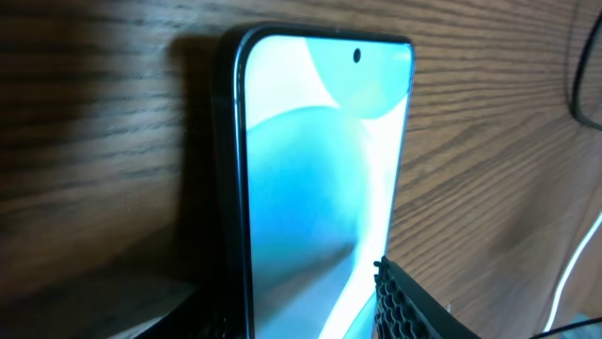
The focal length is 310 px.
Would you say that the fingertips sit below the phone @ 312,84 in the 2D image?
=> yes
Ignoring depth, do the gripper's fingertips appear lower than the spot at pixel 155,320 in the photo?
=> no
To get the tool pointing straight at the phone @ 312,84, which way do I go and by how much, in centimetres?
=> right 0.4cm and up 5.8cm
